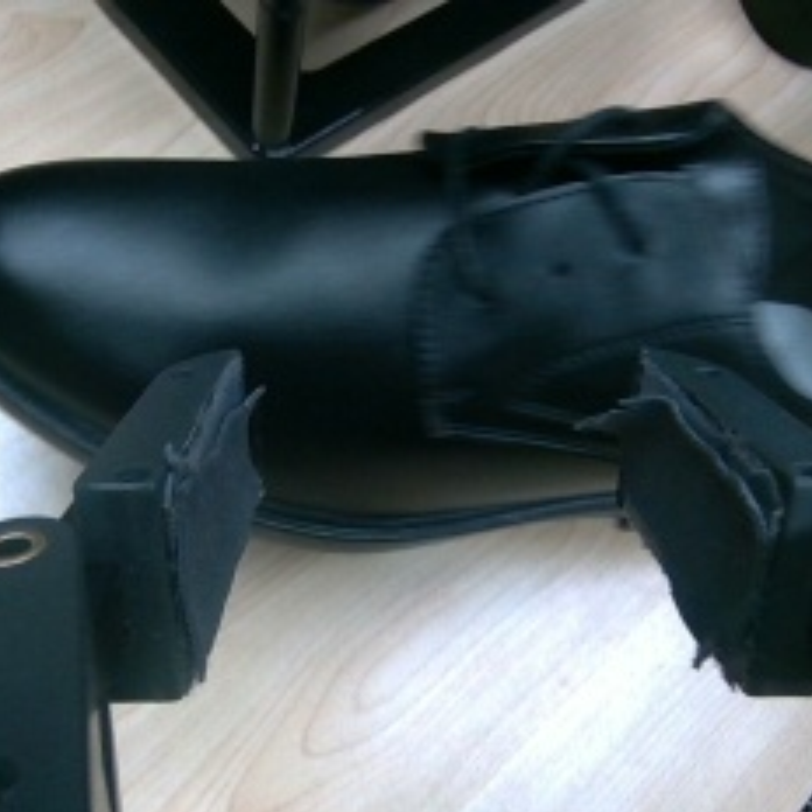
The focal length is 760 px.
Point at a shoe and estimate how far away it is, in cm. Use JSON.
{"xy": [439, 288], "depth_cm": 16.5}
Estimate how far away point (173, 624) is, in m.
0.080
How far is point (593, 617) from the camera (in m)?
0.275
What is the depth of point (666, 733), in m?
0.266
